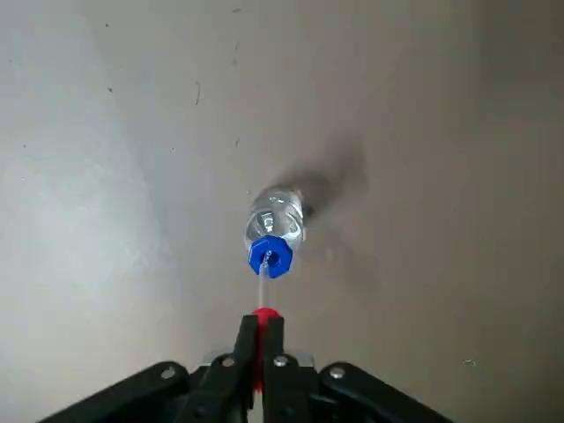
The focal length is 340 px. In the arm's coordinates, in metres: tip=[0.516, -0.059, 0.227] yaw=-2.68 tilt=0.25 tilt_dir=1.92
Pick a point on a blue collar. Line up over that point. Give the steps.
Blue collar: at (272, 257)
Spot straight below the gripper: (280, 198)
Gap right in the picture ≈ -0.004 m
Gap up in the picture ≈ -0.027 m
Picture right, in the arm's axes = (cos(yaw), sin(yaw)) = (cos(-2.68), sin(-2.68)) = (-0.895, -0.445)
Picture up, in the arm's axes = (-sin(yaw), cos(yaw)) = (0.445, -0.895)
Move = gap right × picture right + gap up × picture up = -0.004 × (-0.895, -0.445) + (-0.027) × (0.445, -0.895) = (-0.008, 0.026) m
Goal = tip + move = (0.516, -0.059) + (-0.008, 0.026) = (0.508, -0.033) m
Distance to move = √((-0.008)² + 0.026²) = 0.027 m
Lined up to begin with (within 0.02 m)? 0.027 ≥ 0.02, so no
